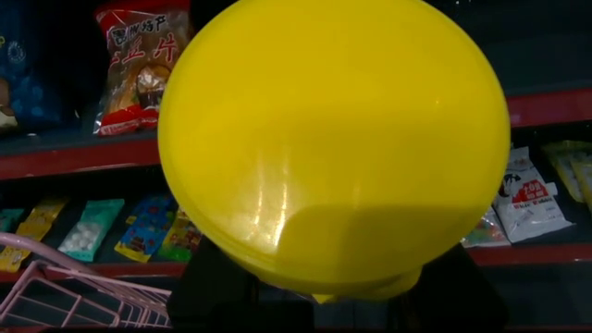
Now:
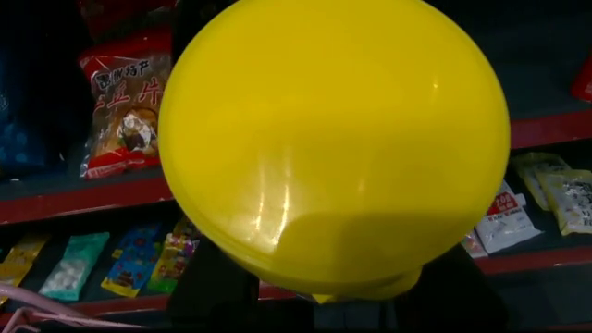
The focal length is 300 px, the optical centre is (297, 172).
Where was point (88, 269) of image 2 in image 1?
[103, 233]
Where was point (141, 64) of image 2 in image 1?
[158, 19]
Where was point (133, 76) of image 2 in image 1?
[149, 31]
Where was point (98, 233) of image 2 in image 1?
[114, 199]
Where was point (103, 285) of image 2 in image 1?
[116, 248]
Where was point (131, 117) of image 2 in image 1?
[146, 74]
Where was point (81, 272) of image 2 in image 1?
[96, 235]
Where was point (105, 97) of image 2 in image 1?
[121, 53]
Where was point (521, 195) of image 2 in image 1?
[552, 184]
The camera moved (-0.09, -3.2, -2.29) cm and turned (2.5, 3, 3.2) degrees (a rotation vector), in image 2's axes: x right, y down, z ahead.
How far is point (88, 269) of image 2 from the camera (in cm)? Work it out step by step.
Same point in image 1: (103, 233)
Lens distortion: small
Without the rotation = (103, 233) rotated by (-2.5, -3, -3.2) degrees = (82, 261)
Parallax in y = 261 - 269 = -8 px, too small to triangulate
Depth ≈ 87.0 cm
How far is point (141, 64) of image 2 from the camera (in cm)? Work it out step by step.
Same point in image 1: (158, 19)
Lens distortion: small
Without the rotation = (158, 19) rotated by (-2.5, -3, -3.2) degrees = (133, 40)
Parallax in y = 40 - 64 = -24 px
Pixels from centre = 40 - 172 = -132 px
Depth = (focal length * move down - pixels from centre * move ahead) / parallax = (300 * (-3.2) - (-132) * (-2.29)) / (-24) = (-960 - 302.28) / (-24) = -1262.28 / (-24) = 52.6 cm
